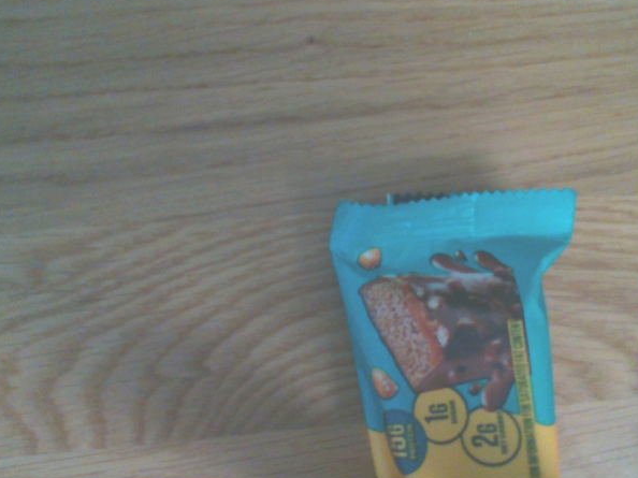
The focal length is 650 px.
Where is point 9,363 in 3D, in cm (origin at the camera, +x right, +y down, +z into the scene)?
(-7.0, 2.8, 15.0)

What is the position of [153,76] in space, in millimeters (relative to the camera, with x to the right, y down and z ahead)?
(-40, -39, 158)

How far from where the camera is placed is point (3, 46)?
15.5 centimetres

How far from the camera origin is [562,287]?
16.3 centimetres

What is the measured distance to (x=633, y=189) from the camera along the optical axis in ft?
0.55

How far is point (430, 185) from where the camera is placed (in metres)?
0.16

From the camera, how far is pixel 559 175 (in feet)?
0.54

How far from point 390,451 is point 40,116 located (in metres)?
0.11

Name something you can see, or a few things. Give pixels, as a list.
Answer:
- bar [458, 330]

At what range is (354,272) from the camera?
0.453 feet

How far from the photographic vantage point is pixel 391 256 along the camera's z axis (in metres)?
0.14

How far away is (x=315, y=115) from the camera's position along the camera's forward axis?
6.33 inches

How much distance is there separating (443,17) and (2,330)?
0.426ft

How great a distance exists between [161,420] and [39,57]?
0.09m

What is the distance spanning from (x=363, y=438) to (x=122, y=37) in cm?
11.2
